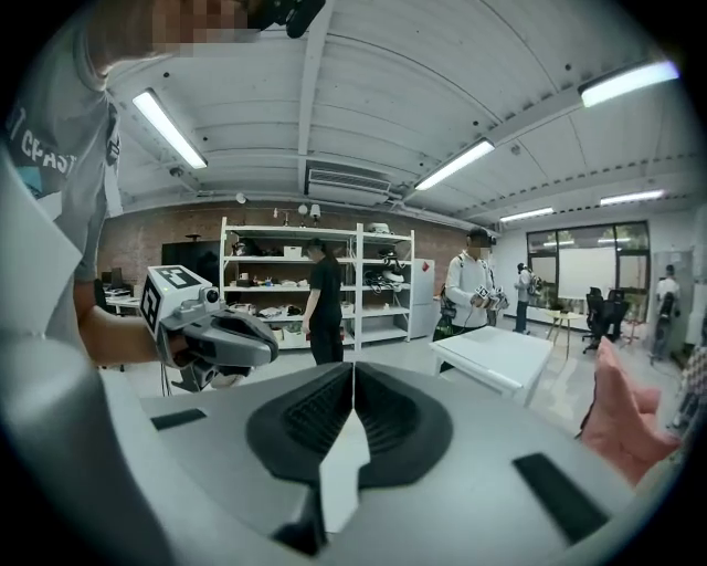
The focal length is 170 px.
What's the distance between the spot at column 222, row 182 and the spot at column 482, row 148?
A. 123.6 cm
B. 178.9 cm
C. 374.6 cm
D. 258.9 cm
C
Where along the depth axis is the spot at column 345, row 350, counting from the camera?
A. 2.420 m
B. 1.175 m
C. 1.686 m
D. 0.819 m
A
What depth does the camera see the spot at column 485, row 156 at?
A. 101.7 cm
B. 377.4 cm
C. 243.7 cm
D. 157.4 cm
D
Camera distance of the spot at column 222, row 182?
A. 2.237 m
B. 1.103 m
A
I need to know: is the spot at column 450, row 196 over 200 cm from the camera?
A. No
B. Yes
B
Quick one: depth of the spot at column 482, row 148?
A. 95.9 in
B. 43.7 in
B
